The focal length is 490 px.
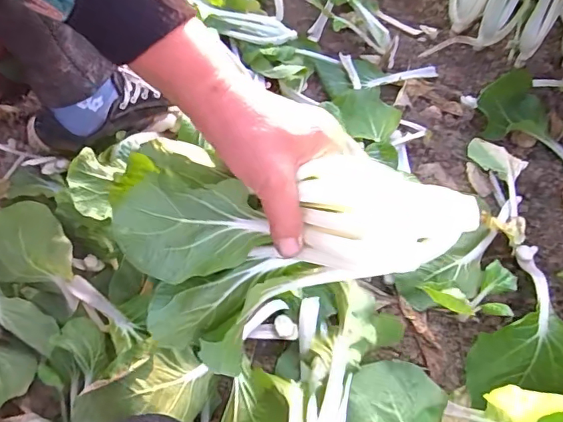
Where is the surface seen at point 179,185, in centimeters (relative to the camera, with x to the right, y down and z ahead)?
(-7.1, -1.7, 34.2)

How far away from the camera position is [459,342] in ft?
1.859

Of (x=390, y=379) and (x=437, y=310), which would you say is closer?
(x=390, y=379)

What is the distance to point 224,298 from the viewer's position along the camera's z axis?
363 mm

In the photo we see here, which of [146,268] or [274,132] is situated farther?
[146,268]

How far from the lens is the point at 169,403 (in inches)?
18.05

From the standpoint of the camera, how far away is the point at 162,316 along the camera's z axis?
352mm

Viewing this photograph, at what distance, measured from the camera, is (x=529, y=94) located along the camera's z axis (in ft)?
2.373

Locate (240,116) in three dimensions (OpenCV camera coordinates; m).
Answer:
(-0.024, -0.056, 0.294)

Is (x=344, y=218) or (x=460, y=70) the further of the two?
(x=460, y=70)

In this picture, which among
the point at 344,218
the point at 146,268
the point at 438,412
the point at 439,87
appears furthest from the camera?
the point at 439,87

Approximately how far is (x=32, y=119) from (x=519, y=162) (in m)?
0.625

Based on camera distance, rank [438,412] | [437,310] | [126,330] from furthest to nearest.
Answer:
1. [437,310]
2. [126,330]
3. [438,412]

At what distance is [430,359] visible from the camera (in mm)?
556

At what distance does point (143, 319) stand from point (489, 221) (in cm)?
40.0

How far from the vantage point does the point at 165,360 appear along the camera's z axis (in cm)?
49.1

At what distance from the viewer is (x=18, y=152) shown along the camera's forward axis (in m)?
0.642

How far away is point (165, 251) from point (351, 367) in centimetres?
19.7

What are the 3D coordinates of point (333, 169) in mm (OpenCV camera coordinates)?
(32, -25, 300)

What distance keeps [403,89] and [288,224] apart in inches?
18.46

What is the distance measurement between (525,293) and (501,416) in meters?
0.222

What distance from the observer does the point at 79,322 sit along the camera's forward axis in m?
0.494

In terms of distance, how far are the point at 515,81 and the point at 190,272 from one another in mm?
598
